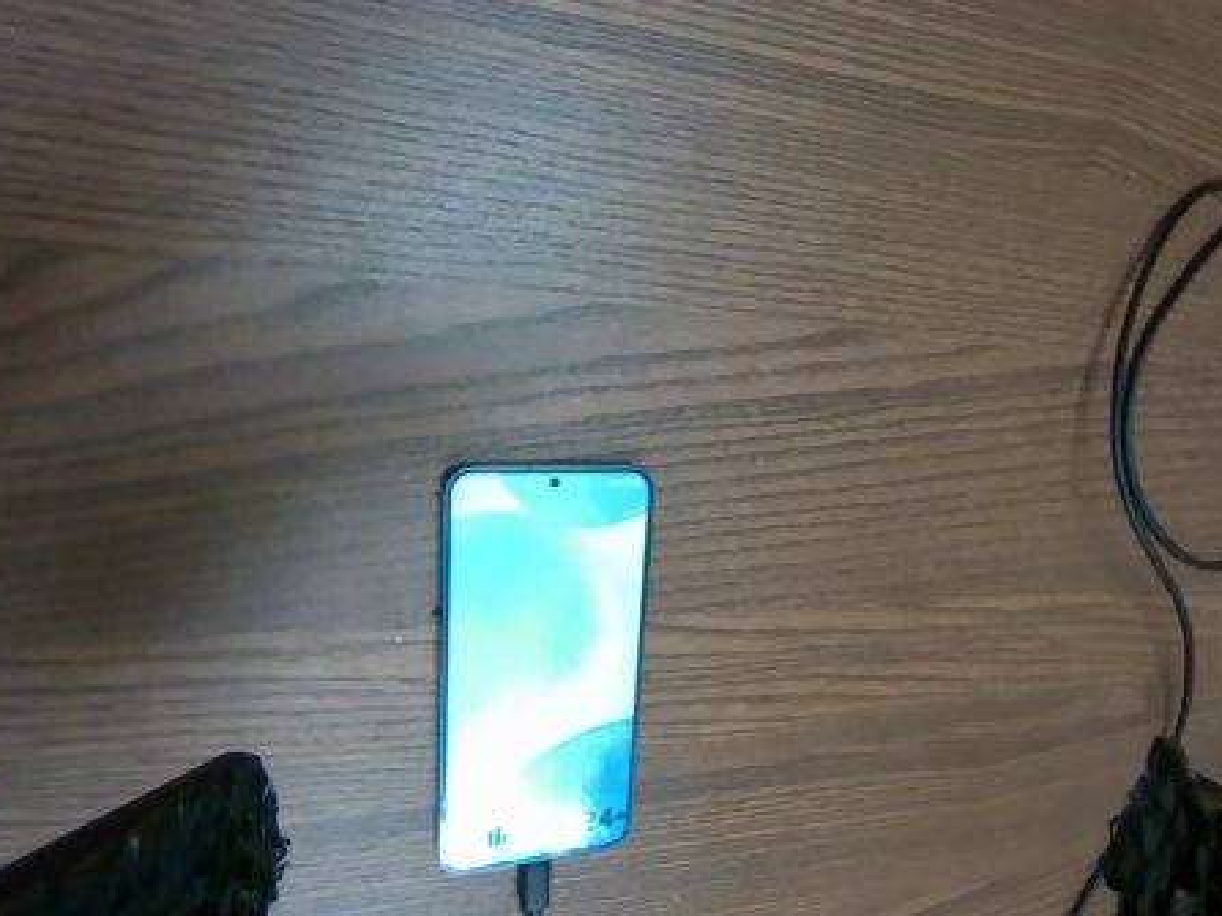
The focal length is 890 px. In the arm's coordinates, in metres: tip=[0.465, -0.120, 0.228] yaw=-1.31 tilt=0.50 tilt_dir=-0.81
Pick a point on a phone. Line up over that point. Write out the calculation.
Phone: at (542, 520)
Going straight down, the gripper lands at: (413, 446)
Gap right in the picture: about 0.041 m
Gap up in the picture: about -0.028 m
Picture right, in the arm's axes = (cos(yaw), sin(yaw)) = (cos(-1.31), sin(-1.31)) = (0.258, -0.966)
Picture up, in the arm's axes = (-sin(yaw), cos(yaw)) = (0.966, 0.258)
Move = gap right * picture right + gap up * picture up = 0.041 * (0.258, -0.966) + (-0.028) * (0.966, 0.258) = (-0.016, -0.047) m
New position = tip + move = (0.465, -0.120) + (-0.016, -0.047) = (0.449, -0.167) m
Distance to move = sqrt((-0.016)^2 + (-0.047)^2) = 0.050 m
Lined up already (within 0.02 m)? 0.050 >= 0.02, so no
